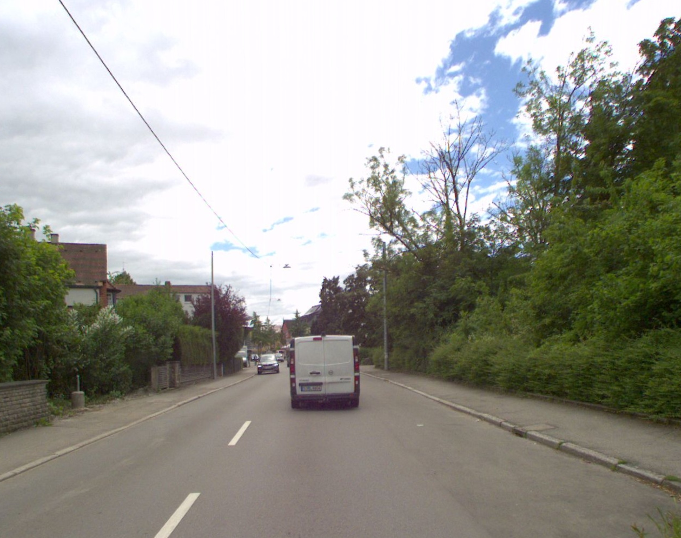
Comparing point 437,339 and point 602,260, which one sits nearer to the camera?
point 602,260

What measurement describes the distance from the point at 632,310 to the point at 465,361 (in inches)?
336

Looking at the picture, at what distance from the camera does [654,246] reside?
10.5 metres

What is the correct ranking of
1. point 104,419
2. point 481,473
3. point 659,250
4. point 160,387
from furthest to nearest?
point 160,387 → point 104,419 → point 659,250 → point 481,473

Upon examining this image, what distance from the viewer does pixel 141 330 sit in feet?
67.1

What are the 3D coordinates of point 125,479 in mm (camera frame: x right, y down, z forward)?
(-2842, 2718, 6410)

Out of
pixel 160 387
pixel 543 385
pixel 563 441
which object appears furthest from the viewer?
pixel 160 387

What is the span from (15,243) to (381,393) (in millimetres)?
11992

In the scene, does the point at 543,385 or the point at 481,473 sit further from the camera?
the point at 543,385

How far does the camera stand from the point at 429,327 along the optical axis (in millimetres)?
25696

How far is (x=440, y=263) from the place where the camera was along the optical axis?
1021 inches

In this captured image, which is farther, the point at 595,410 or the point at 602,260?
the point at 602,260

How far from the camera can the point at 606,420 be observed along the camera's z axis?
31.7 feet

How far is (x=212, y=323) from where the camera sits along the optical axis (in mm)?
37276

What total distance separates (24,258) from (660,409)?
13225 mm

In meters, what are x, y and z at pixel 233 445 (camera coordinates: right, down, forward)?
(-1.83, 2.94, 8.46)

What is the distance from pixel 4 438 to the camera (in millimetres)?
9357

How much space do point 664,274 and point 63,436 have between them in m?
12.2

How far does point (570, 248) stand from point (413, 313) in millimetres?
13458

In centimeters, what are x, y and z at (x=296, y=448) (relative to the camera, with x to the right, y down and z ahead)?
(-72, 286, 811)

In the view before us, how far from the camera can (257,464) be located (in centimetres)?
701

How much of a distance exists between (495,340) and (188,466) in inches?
509

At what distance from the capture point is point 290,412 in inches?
511
